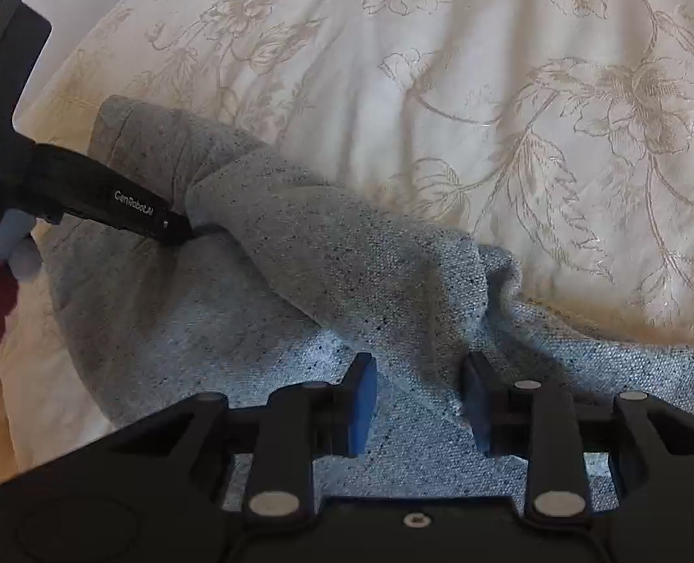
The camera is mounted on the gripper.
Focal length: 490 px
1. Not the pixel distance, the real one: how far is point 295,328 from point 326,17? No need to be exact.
They're about 0.23 meters apart.
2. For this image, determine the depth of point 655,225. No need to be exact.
Somewhere near 0.17 meters.
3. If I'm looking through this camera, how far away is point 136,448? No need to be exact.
0.08 meters.
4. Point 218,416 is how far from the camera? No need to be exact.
Around 0.09 meters.
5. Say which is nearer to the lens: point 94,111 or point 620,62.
Point 620,62 is closest.
